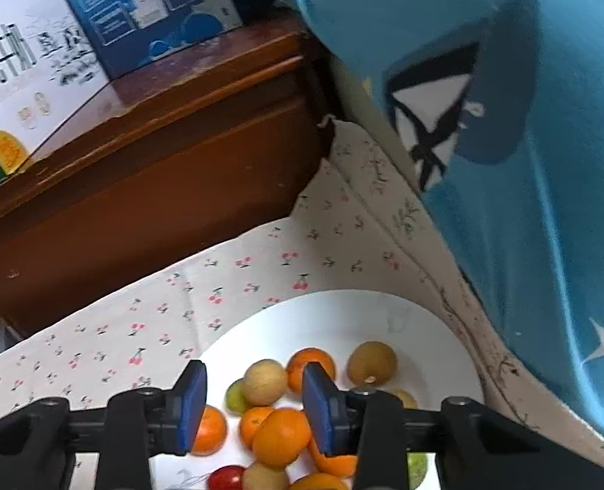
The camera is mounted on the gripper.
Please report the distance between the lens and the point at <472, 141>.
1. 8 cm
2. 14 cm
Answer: 2
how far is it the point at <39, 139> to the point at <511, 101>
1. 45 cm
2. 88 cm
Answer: 1
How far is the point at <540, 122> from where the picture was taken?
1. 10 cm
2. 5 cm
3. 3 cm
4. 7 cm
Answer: 1
